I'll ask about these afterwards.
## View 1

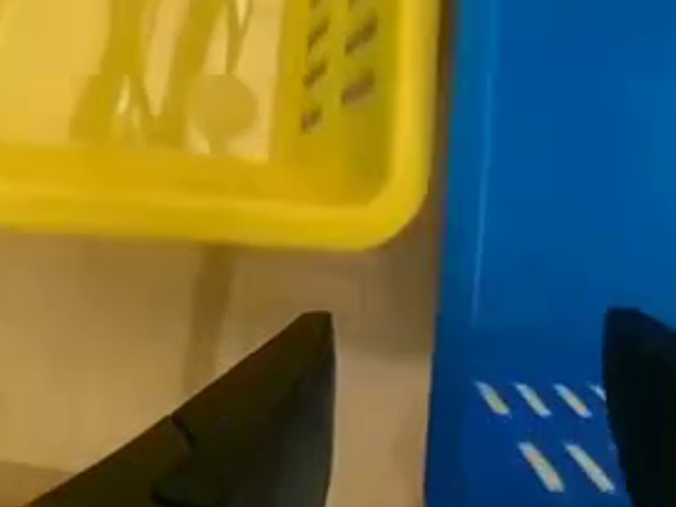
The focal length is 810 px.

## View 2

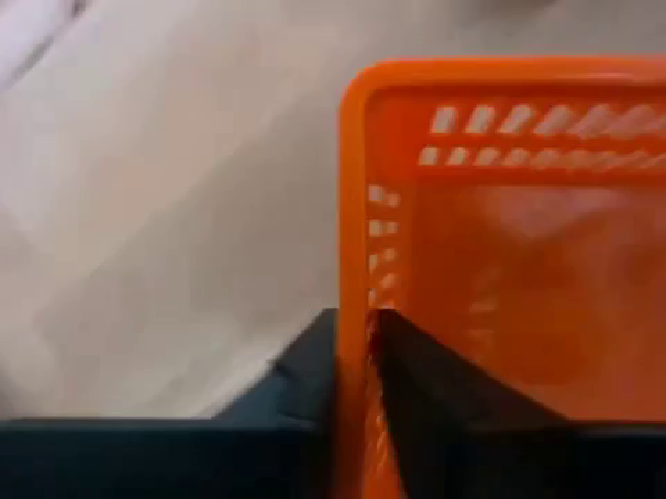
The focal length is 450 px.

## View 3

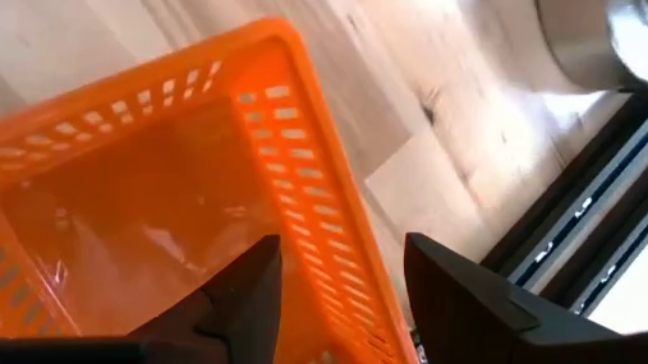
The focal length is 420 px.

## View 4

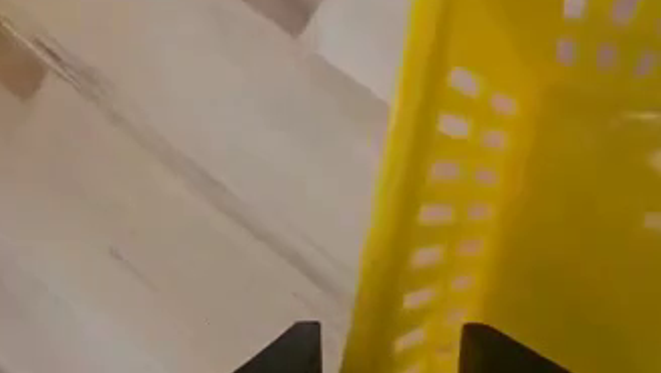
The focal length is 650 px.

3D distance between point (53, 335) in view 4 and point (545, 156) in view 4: 138 mm
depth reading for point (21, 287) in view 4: 183 mm
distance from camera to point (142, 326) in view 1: 135 mm
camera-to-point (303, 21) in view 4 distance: 155 mm
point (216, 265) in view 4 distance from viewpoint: 162 mm
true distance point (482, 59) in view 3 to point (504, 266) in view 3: 108 mm
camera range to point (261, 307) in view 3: 75 mm
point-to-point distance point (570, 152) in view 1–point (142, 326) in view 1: 81 mm
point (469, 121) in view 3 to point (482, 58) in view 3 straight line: 32 mm
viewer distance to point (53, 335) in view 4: 180 mm
